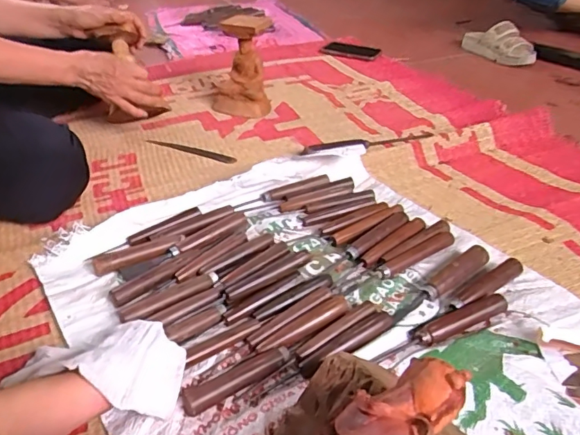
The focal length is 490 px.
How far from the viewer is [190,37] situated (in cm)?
148.3

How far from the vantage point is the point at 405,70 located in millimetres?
1155

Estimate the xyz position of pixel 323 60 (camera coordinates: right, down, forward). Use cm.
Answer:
(8.7, -40.4, 126.4)

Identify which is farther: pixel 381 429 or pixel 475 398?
pixel 475 398

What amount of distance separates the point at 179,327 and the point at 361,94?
2.429 ft

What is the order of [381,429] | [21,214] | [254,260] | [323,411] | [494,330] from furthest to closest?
[21,214]
[254,260]
[494,330]
[323,411]
[381,429]

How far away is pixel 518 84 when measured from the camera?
1122 mm

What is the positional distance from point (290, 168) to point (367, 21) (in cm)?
112.6

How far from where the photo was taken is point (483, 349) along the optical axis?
48.0 cm

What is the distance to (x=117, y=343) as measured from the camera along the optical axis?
0.454 m

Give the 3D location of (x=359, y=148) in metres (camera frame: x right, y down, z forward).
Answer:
(0.102, -0.101, 0.725)

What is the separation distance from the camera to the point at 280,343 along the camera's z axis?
1.628 ft

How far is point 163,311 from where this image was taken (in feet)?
1.748

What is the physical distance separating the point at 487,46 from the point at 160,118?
33.32 inches

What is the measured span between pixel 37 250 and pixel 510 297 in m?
0.580

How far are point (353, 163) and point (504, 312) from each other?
0.314 metres

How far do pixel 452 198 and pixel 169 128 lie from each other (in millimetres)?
549

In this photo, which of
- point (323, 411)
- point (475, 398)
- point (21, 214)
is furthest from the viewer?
point (21, 214)

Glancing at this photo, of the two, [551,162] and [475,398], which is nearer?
[475,398]

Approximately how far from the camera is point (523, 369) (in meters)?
0.460

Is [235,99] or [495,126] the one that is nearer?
[495,126]

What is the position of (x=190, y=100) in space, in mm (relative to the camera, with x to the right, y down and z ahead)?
(-220, -256, 1084)

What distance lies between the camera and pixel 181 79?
3.814ft
